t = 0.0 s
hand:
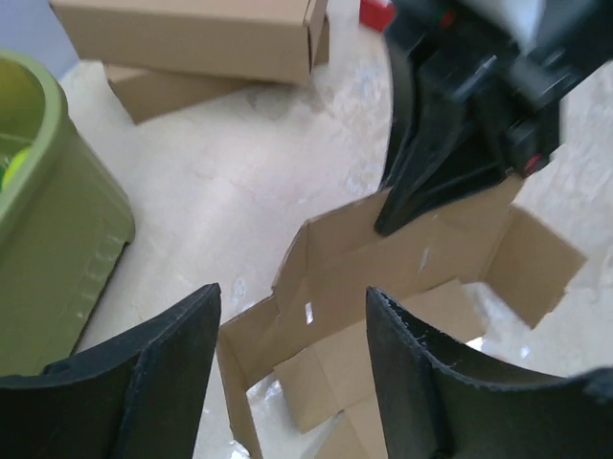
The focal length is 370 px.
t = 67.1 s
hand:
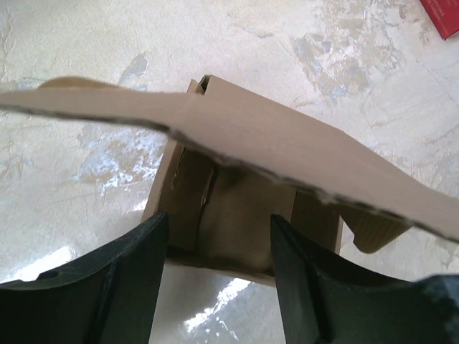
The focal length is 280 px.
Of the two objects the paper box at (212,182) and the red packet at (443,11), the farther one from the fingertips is the red packet.
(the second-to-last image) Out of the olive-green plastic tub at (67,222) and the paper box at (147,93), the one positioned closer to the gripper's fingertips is the olive-green plastic tub.
